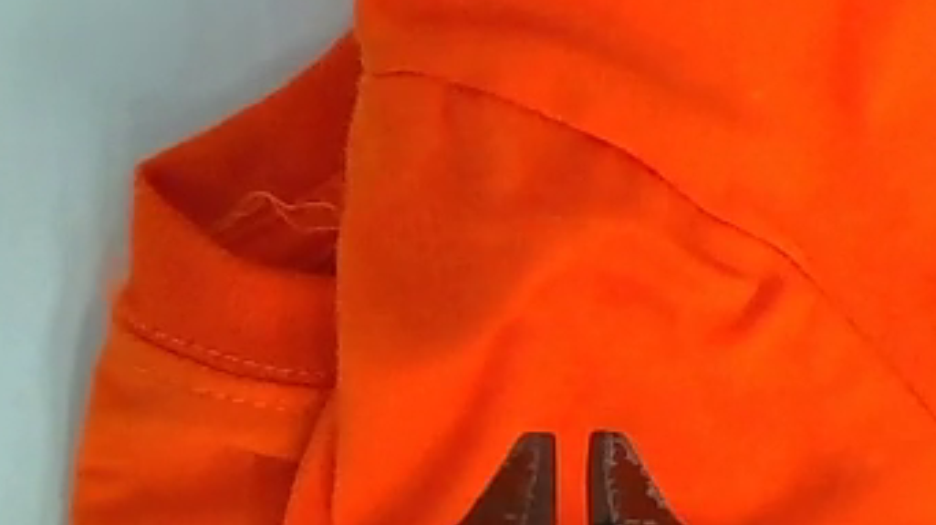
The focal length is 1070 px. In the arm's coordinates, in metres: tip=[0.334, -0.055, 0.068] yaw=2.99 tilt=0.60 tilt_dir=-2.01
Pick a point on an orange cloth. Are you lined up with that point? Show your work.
Orange cloth: pixel (825, 116)
Going straight down, the gripper lands at: (535, 383)
Gap right in the image ≈ 0.053 m
Gap up in the image ≈ 0.042 m
Image right, in the arm's axes = (cos(yaw), sin(yaw)) = (cos(2.99), sin(2.99)) = (-0.989, 0.151)
Image up, in the arm's axes = (-sin(yaw), cos(yaw)) = (-0.151, -0.989)
Move = gap right × image right + gap up × image up = 0.053 × (-0.989, 0.151) + 0.042 × (-0.151, -0.989) = (-0.059, -0.034) m
Target = tip + move = (0.334, -0.055) + (-0.059, -0.034) = (0.275, -0.089) m
Length of the move = √((-0.059)² + (-0.034)²) = 0.068 m
Lined up (within 0.02 m)? 0.068 ≥ 0.02, so no
